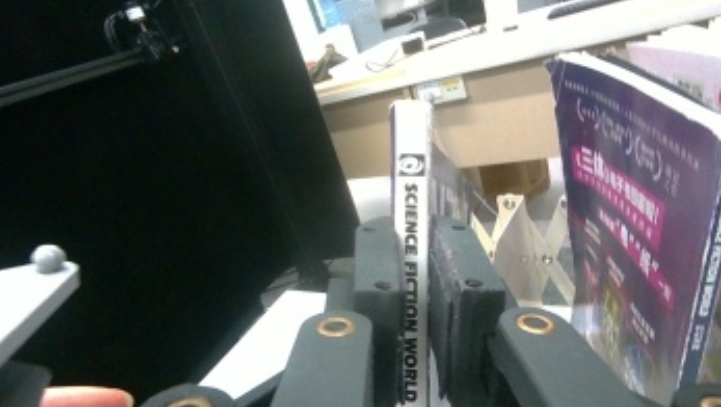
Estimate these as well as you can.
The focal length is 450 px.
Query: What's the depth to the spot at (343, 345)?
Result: ~66mm
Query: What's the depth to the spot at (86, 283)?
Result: ~1172mm
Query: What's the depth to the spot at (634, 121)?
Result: ~206mm
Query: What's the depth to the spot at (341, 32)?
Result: ~5099mm
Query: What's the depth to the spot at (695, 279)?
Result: ~157mm
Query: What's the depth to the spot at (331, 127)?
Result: ~1873mm
